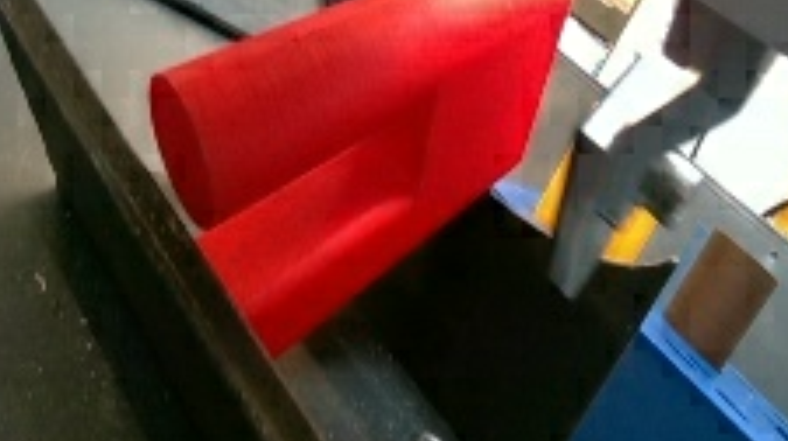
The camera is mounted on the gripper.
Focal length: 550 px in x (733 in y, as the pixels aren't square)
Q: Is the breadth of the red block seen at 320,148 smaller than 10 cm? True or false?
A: True
